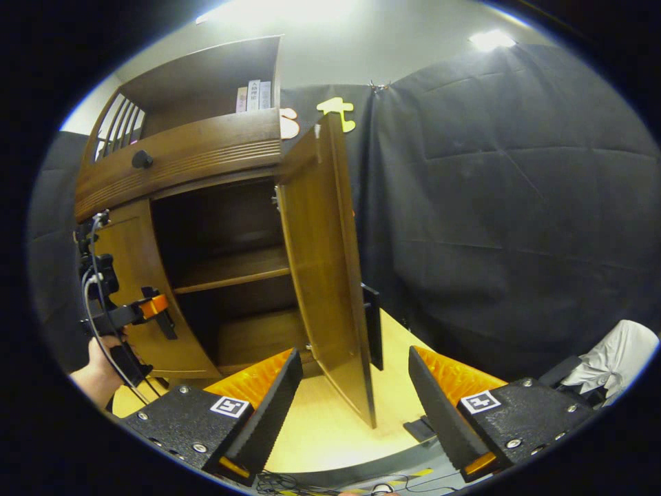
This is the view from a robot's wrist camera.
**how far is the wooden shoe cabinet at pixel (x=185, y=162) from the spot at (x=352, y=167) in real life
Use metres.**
about 0.961 m

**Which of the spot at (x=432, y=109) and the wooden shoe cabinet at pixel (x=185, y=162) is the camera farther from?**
the spot at (x=432, y=109)

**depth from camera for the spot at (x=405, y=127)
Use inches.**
about 33.5 in

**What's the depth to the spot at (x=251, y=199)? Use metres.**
about 0.715 m

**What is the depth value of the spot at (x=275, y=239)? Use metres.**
about 0.763 m

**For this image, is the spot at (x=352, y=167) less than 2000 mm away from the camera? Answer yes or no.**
yes

